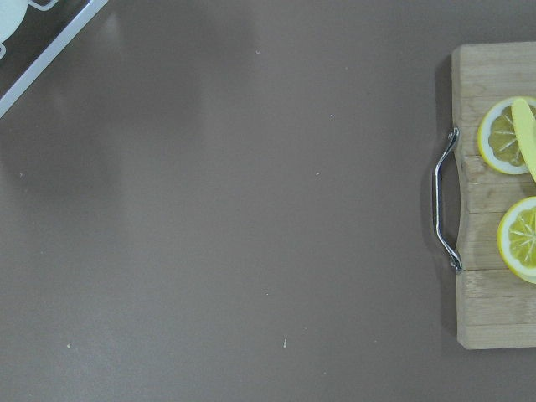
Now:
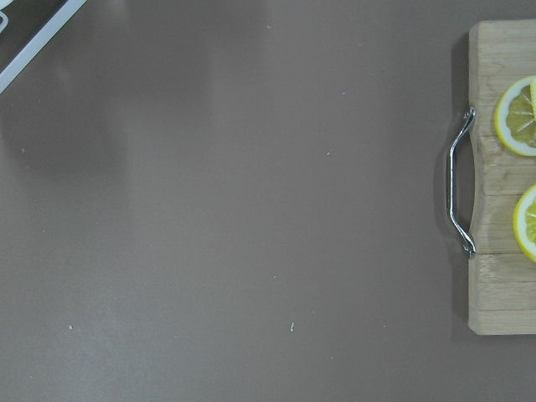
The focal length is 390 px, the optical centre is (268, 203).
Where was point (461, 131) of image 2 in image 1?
[446, 151]
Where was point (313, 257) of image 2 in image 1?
[305, 274]
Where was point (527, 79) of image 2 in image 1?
[508, 100]
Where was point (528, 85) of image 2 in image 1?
[510, 106]
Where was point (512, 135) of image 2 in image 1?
[495, 154]
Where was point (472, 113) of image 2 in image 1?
[456, 133]
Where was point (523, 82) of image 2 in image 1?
[504, 103]
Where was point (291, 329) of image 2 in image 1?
[284, 345]
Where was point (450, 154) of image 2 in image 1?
[436, 173]
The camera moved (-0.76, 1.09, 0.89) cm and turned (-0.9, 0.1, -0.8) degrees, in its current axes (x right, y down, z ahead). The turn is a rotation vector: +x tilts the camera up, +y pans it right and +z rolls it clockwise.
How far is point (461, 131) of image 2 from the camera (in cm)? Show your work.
Match in image 1: (446, 151)
Lens distortion: small
With the camera's turn undone = (446, 151) rotated by (0.9, -0.1, 0.8) degrees = (446, 147)
Parallax in y = 147 - 131 = 16 px
Pixels from centre = 147 - 203 = -56 px
Depth = (focal length * move down - pixels from centre * move ahead) / parallax = (390 * 1.09 - (-56) * 0.89) / 16 = (425.1 - (-49.84)) / 16 = 474.94 / 16 = 29.7 cm
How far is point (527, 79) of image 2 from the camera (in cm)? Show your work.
Match in image 1: (508, 100)
Lens distortion: small
With the camera's turn undone = (508, 100) rotated by (0.9, -0.1, 0.8) degrees = (510, 97)
Parallax in y = 97 - 79 = 18 px
Pixels from centre = 97 - 203 = -106 px
Depth = (focal length * move down - pixels from centre * move ahead) / parallax = (390 * 1.09 - (-106) * 0.89) / 18 = (425.1 - (-94.34)) / 18 = 519.44 / 18 = 28.9 cm
